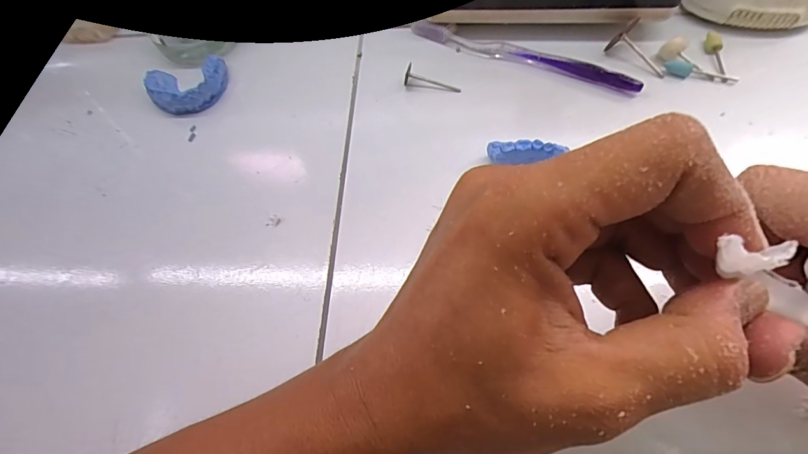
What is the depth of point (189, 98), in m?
0.314
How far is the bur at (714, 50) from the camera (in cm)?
30.6
